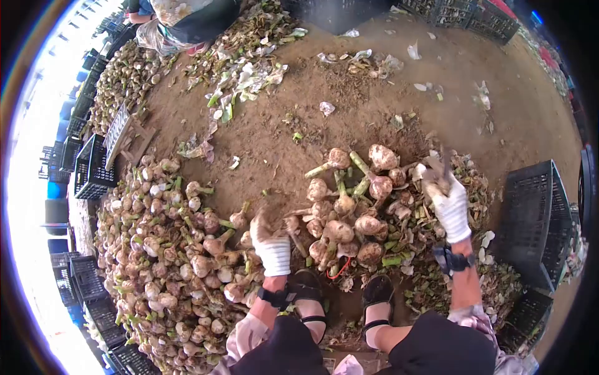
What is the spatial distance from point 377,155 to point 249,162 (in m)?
0.347

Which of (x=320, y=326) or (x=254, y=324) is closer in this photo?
(x=254, y=324)

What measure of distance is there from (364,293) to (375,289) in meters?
0.031

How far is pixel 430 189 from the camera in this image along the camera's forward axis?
0.280 m

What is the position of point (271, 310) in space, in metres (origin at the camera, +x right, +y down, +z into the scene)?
(-0.056, 0.210, 0.301)

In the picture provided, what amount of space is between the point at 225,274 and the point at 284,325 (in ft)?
0.917

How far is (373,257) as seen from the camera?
394mm

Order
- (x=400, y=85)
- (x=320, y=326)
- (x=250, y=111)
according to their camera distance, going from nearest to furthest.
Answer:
1. (x=320, y=326)
2. (x=400, y=85)
3. (x=250, y=111)

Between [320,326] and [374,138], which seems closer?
[320,326]

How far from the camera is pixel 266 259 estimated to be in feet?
1.114

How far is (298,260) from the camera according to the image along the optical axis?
485 millimetres

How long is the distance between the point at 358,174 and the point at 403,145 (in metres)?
0.145

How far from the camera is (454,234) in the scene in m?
0.249

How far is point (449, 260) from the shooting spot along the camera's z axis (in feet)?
0.883

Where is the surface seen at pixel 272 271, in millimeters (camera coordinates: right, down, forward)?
(-55, 142, 332)

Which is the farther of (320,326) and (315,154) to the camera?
(315,154)

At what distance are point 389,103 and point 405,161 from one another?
162 mm

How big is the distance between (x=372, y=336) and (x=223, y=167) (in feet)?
2.080

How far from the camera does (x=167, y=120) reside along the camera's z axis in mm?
620

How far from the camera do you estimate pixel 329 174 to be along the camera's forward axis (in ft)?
1.559

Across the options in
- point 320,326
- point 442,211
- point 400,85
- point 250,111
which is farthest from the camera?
point 250,111

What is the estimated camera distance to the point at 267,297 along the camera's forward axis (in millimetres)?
305

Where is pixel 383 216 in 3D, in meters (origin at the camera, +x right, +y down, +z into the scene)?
(0.199, 0.052, 0.435)
